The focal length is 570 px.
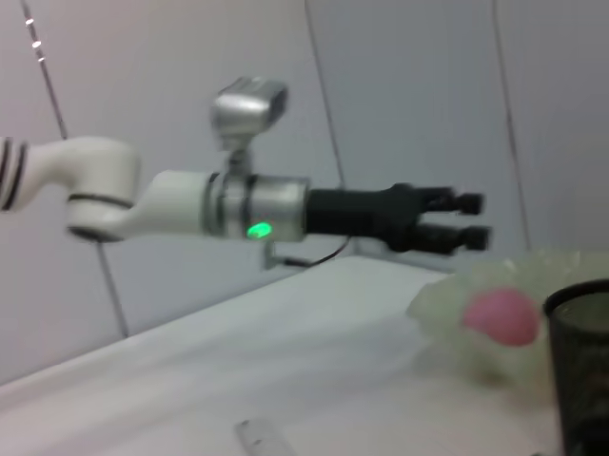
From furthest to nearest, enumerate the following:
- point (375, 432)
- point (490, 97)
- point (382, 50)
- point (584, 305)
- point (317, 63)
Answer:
1. point (317, 63)
2. point (382, 50)
3. point (490, 97)
4. point (375, 432)
5. point (584, 305)

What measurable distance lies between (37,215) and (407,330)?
51.5 centimetres

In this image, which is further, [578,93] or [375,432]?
[578,93]

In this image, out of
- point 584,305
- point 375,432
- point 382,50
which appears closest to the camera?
point 584,305

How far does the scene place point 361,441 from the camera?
0.453 m

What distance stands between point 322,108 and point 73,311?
0.494 meters

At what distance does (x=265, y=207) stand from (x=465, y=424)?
23.3 centimetres

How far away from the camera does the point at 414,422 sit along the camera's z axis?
461 mm

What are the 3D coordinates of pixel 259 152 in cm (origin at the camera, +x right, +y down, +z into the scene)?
(-8.2, -12.3, 91.6)

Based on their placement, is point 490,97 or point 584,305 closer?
point 584,305

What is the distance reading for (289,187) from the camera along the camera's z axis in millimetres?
490

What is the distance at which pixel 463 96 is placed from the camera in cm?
67.7

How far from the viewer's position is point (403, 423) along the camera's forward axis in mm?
463

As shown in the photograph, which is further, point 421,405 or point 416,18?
point 416,18

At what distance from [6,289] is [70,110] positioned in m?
0.254

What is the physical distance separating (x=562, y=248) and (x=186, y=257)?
0.532 meters

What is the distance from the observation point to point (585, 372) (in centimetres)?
33.1

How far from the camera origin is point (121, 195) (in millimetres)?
521

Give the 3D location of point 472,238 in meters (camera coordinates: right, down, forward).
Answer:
(0.131, 0.008, 0.470)

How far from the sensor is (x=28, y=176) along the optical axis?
52.0 cm

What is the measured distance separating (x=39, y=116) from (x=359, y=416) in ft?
1.895

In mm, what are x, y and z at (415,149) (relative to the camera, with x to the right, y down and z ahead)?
(143, -109, 787)

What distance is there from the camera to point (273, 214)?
48.6cm
